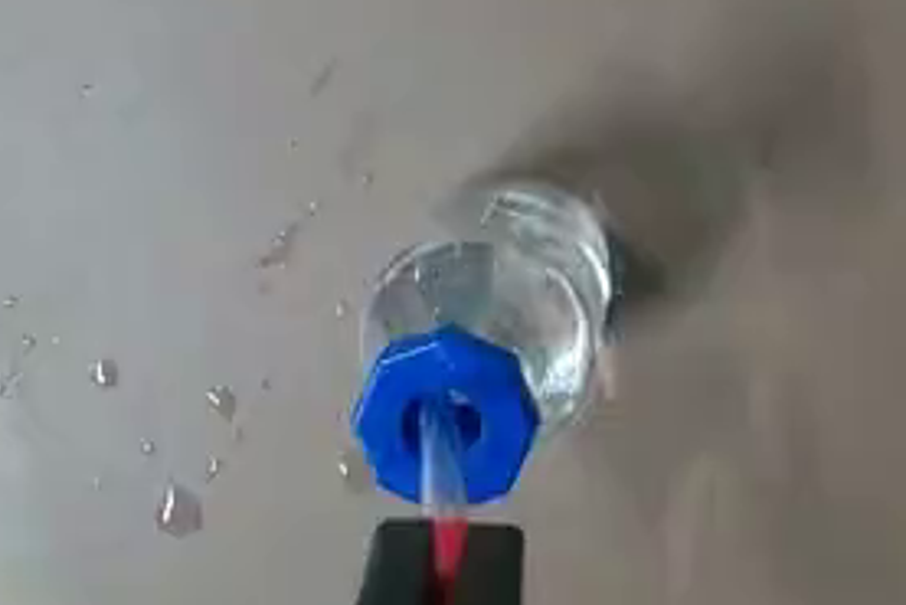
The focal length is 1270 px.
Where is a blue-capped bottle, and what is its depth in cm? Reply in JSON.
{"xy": [488, 315], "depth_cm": 26.5}
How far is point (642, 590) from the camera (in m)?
0.366
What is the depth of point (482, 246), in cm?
29.4
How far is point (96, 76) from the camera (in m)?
0.350
